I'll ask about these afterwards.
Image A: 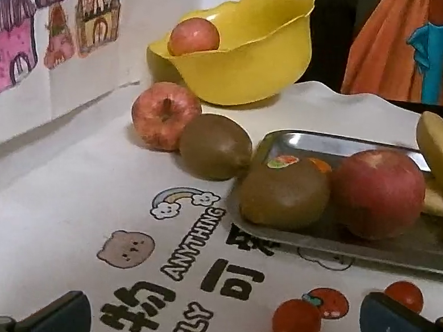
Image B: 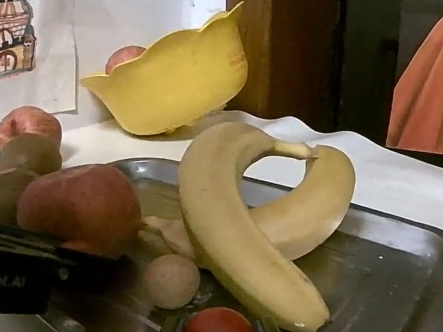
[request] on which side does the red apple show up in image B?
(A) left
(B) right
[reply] (A)
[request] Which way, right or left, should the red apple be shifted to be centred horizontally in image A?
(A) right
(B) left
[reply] (B)
